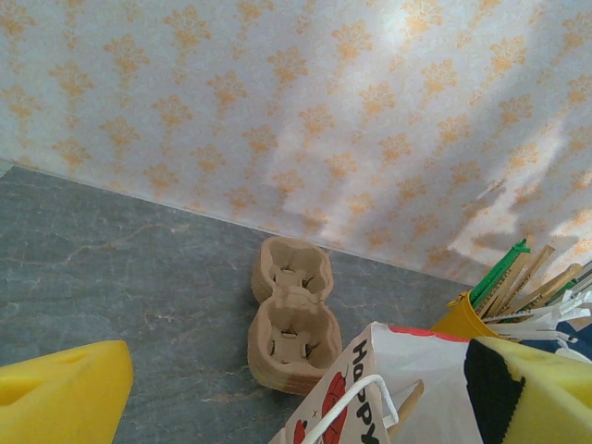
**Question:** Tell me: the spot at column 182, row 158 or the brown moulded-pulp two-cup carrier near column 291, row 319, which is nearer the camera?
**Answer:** The brown moulded-pulp two-cup carrier near column 291, row 319.

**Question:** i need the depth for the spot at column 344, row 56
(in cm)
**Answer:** 50.9 cm.

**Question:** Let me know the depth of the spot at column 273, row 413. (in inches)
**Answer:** 17.4 in.

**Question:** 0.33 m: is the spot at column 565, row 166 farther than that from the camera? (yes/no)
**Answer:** Yes.

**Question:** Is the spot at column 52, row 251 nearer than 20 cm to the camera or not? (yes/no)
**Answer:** No.

